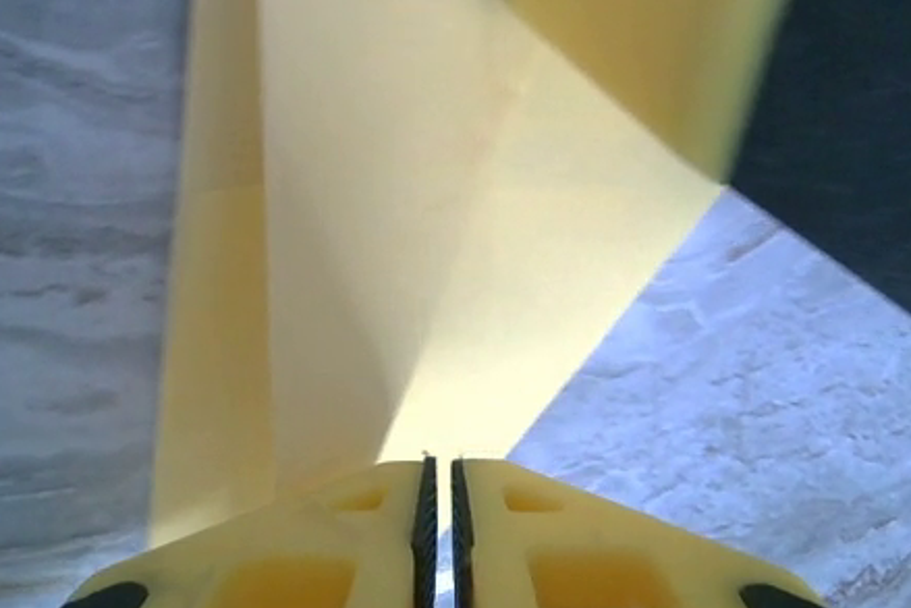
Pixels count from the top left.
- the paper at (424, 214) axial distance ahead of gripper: 2.6cm.
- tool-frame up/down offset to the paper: 2.3cm up.
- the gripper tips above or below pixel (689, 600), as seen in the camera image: Above.
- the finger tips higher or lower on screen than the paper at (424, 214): Lower.
